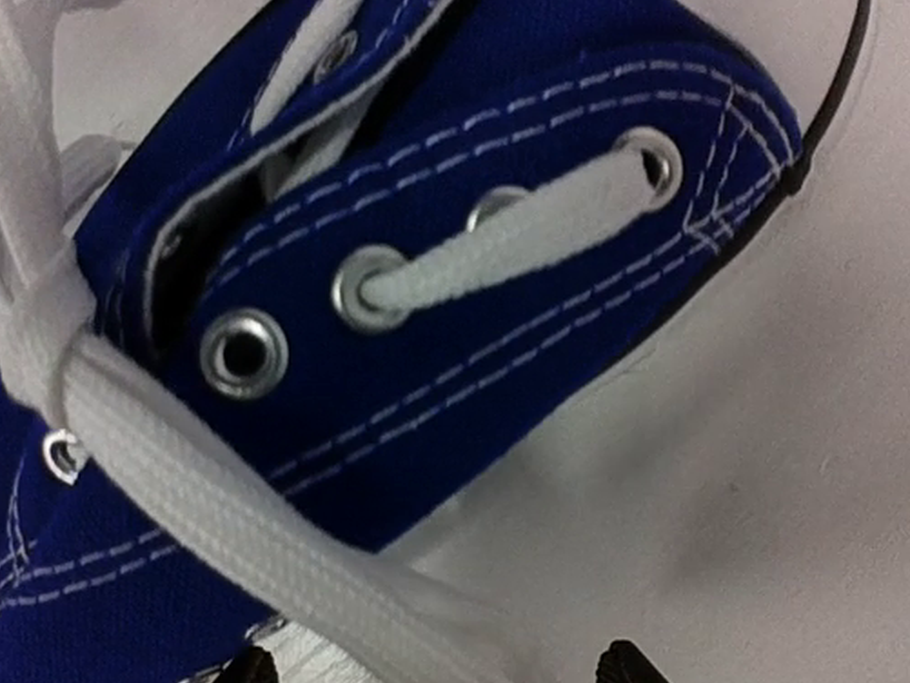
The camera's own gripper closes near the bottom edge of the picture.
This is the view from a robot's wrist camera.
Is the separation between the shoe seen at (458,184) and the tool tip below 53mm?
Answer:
no
